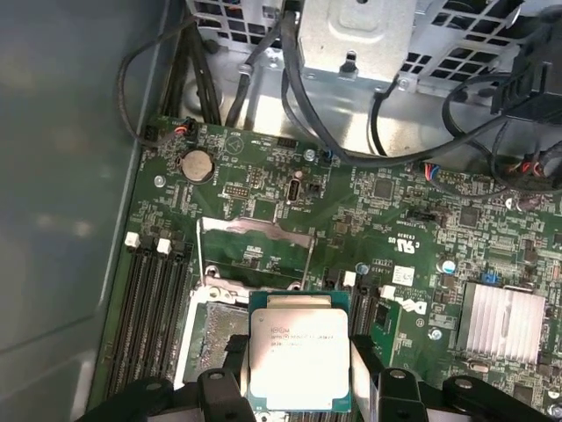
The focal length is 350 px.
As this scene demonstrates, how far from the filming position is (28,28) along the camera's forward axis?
0.423 feet

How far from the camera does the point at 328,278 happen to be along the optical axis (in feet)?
0.68

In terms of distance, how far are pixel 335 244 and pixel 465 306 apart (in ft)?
0.30

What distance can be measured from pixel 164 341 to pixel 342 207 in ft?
0.47

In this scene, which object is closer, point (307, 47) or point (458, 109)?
point (307, 47)

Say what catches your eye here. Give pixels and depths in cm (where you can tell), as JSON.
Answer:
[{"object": "green motherboard", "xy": [369, 221], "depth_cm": 22.8}, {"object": "big window", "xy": [255, 227]}]

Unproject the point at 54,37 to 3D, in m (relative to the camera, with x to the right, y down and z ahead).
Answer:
(-0.093, -0.073, 0.142)

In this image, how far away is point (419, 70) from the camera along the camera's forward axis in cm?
23.4

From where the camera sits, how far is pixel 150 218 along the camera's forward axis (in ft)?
0.76

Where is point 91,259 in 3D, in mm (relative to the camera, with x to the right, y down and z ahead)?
(-109, 26, 202)

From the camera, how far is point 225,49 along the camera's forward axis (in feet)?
0.83

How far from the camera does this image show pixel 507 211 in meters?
0.23

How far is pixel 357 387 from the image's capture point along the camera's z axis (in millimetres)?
134

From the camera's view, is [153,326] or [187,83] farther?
[187,83]

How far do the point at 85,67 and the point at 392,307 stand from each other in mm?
201

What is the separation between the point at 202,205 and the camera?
23.1cm

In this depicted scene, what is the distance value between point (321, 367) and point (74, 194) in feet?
0.48

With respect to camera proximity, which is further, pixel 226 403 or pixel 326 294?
pixel 326 294
